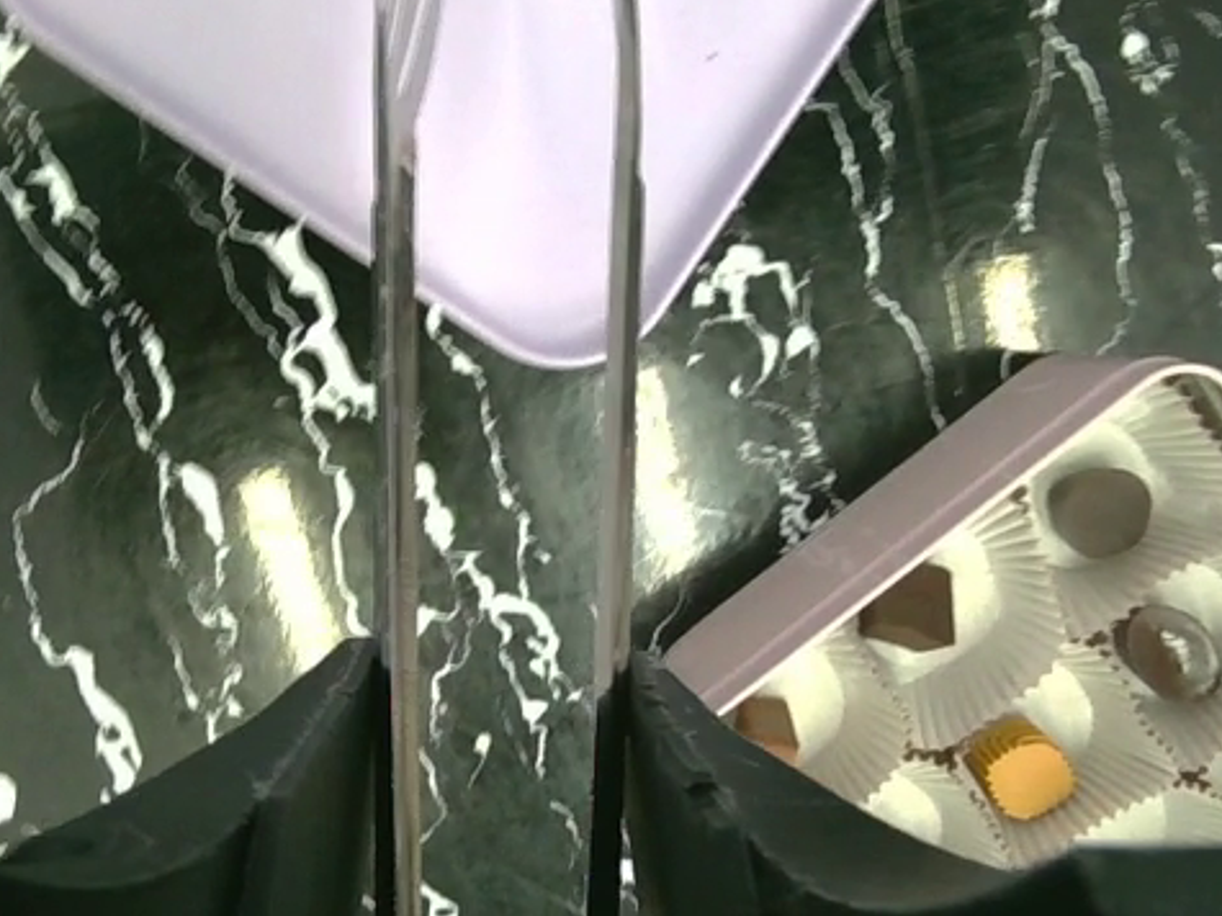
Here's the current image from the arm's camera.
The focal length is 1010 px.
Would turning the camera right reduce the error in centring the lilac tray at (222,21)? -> no
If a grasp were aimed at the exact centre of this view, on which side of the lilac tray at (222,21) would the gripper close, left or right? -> right
